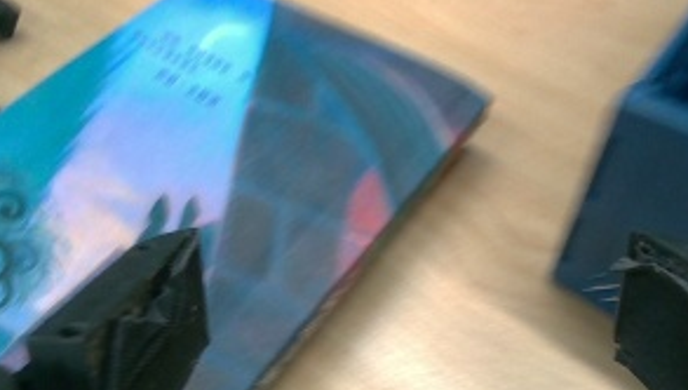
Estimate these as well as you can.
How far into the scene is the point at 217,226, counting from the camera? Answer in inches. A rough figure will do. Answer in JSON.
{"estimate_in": 7}
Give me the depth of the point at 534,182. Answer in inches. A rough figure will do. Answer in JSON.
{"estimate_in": 8}
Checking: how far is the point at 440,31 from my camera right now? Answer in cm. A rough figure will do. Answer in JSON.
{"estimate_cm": 28}
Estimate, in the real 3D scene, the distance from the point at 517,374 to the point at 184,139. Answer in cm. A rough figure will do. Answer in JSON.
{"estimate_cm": 15}
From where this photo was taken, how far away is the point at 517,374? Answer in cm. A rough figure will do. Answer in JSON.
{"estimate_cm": 17}
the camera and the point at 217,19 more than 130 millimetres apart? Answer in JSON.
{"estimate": true}
